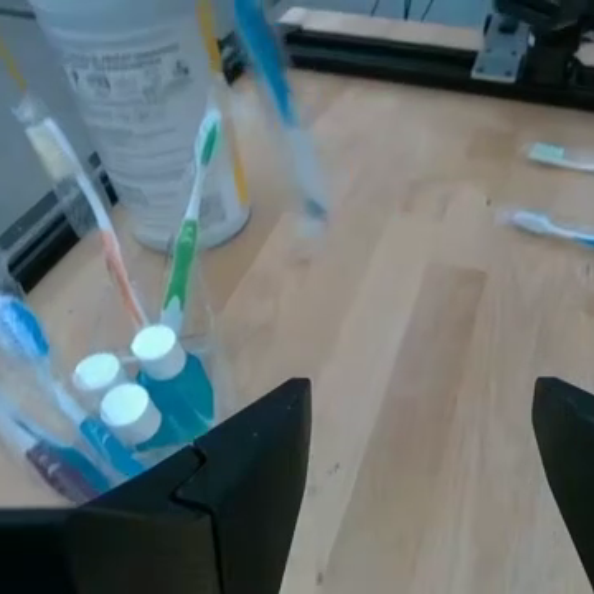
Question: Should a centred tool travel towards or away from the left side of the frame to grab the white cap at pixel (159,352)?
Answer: towards

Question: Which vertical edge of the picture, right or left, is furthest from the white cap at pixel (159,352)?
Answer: right

